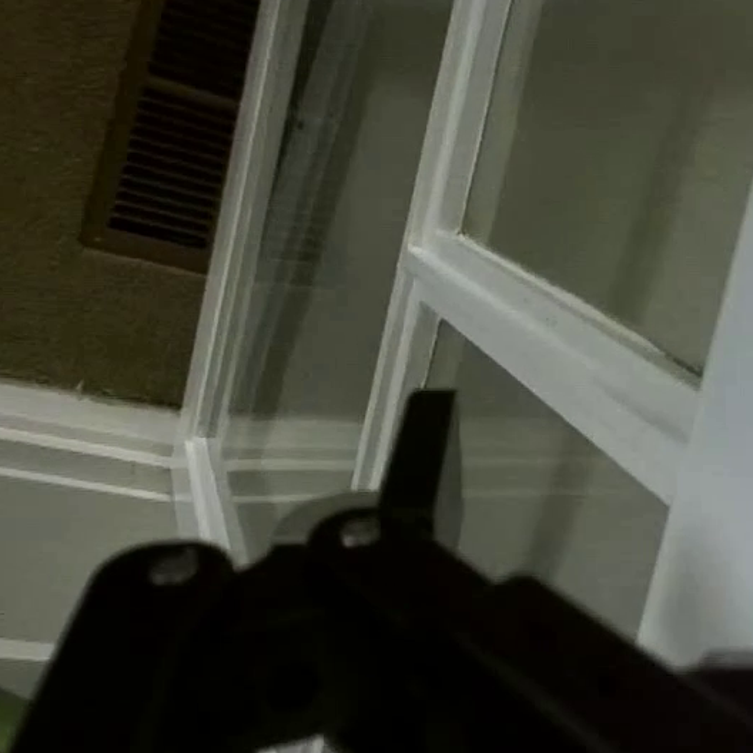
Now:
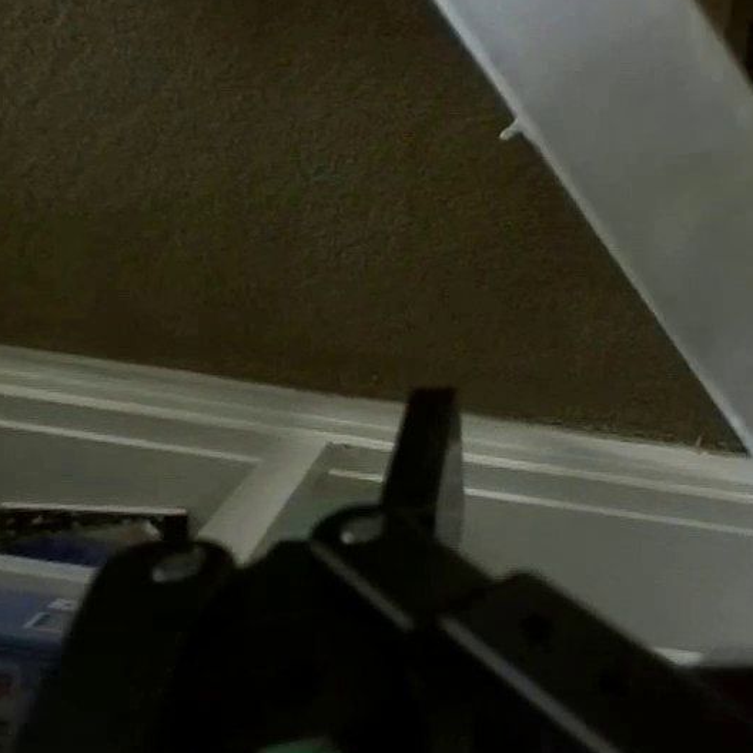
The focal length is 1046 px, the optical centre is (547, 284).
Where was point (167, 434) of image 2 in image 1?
out of view
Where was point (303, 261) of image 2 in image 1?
out of view
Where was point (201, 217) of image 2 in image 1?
out of view
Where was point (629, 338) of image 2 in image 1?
[2, 263]
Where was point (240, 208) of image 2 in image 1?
out of view
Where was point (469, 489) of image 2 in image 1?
out of view
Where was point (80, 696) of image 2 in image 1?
on the gripper
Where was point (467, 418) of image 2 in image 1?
out of view
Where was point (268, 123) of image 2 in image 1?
out of view
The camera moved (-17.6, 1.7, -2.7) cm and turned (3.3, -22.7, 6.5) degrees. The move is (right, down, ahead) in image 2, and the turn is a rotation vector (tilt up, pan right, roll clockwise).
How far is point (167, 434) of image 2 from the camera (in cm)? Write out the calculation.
Match in image 1: out of view, so can't triangulate
Depth ~ 103.2 cm
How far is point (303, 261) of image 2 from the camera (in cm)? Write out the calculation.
Match in image 1: out of view, so can't triangulate
Depth ~ 110.5 cm
